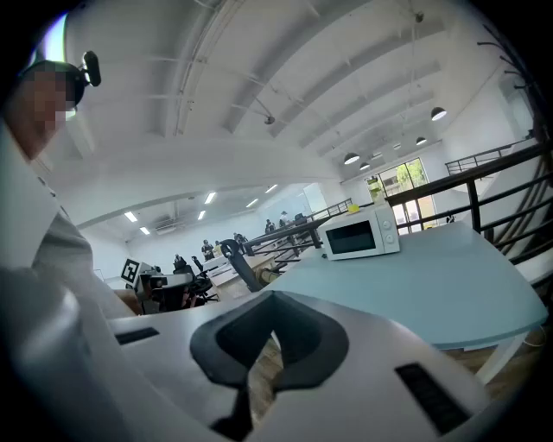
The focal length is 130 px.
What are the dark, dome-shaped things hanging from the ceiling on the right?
They are pendant lamps.
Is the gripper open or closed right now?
I can't tell for sure, because the gripper's jaws aren't clearly visible in this view.
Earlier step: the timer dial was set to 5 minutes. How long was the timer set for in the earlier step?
The timer was set for 5 minutes.
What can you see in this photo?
There is a white microwave on a light blue table, dark railings, ceiling lights, office chairs, and a person at the left edge.
Range to the microwave at <360, 235> in m?
0.64 metres
How much is the distance from the microwave at <360, 235> to the spot at pixel <261, 123> in m?
3.62 metres
